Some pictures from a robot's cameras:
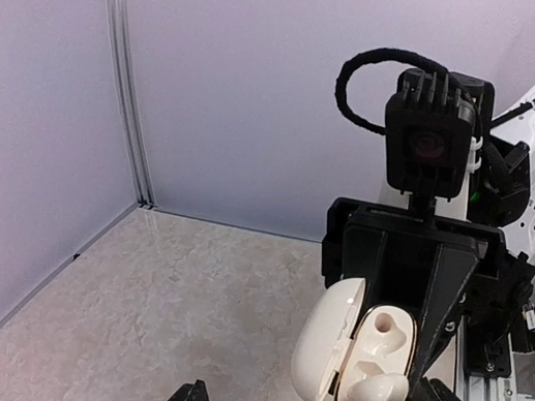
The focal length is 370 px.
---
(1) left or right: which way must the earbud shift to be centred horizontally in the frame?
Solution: left
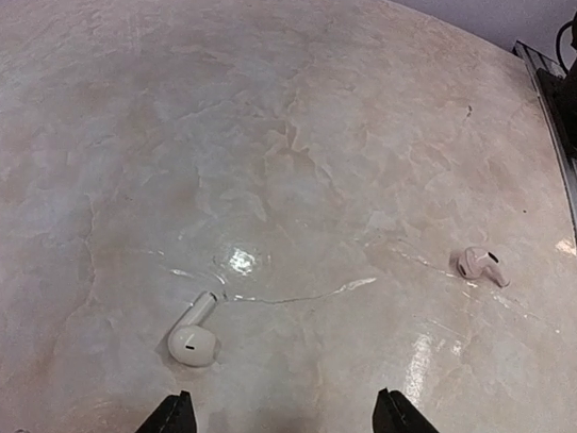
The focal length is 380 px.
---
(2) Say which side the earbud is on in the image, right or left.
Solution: left
